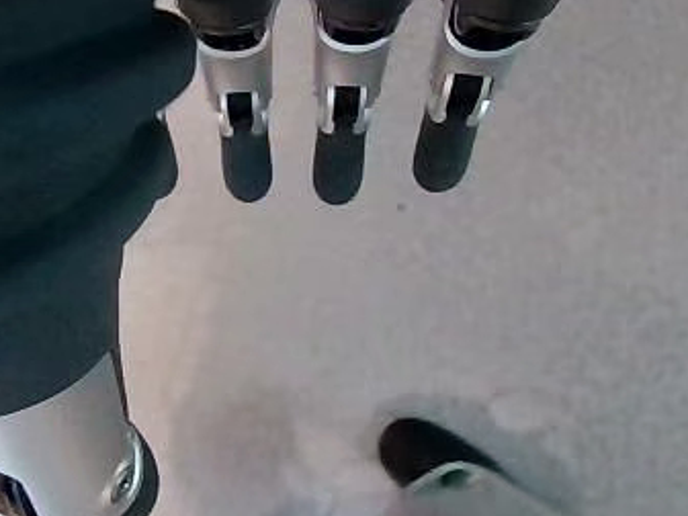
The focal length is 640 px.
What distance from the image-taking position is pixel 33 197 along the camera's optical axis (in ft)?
0.240

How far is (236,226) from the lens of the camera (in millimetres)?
698

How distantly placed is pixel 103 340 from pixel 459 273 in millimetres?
557

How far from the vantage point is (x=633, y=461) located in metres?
0.570

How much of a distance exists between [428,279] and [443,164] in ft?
1.474

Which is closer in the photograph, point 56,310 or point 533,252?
point 56,310

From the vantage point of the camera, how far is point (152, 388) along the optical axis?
2.147 feet

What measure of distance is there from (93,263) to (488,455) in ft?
1.821

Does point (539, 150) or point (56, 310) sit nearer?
point (56, 310)

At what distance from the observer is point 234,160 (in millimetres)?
190

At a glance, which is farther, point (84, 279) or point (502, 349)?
point (502, 349)

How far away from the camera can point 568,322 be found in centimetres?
61.5

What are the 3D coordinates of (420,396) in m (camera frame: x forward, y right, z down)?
(0.611, 0.073, 0.131)

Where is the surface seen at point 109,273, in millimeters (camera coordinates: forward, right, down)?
(94, -35, 2)

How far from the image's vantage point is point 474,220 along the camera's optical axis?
65.9cm

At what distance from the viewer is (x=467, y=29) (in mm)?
146

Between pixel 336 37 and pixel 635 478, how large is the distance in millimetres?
529

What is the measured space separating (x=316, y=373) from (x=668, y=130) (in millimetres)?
401

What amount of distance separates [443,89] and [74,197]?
115mm

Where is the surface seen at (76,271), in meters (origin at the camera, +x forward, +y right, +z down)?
(0.084, -0.036, 0.002)

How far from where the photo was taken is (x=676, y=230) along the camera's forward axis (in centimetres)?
62.9

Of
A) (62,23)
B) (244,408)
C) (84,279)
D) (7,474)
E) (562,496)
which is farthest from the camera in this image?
(244,408)

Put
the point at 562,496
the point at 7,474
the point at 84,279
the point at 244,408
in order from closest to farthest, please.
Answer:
the point at 84,279
the point at 7,474
the point at 562,496
the point at 244,408
